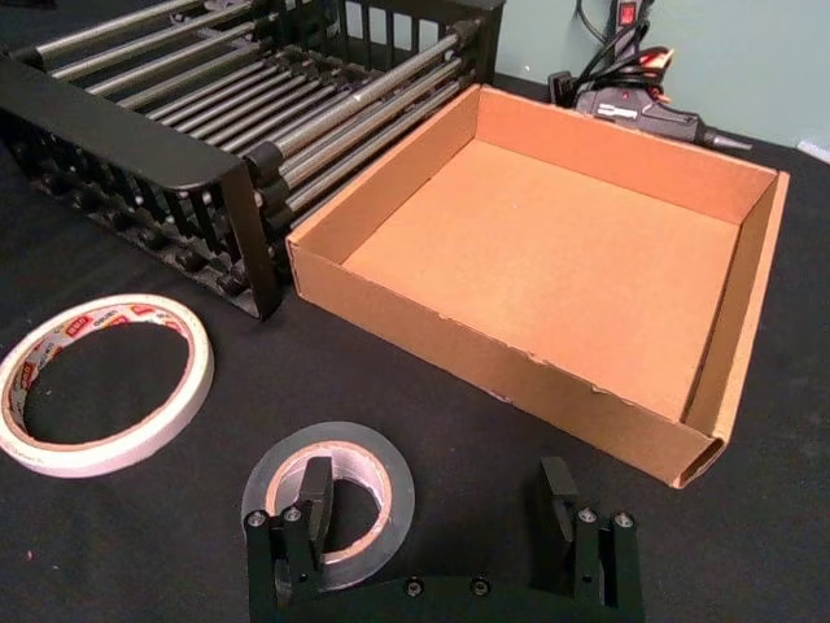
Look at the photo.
Tell me if the brown box is wider than 50 centimetres. Reply YES or NO.
=> NO.
Which is closer: the silver tape, the brown box?
=> Between the silver tape and the brown box, the one that comes first in depth is the silver tape.
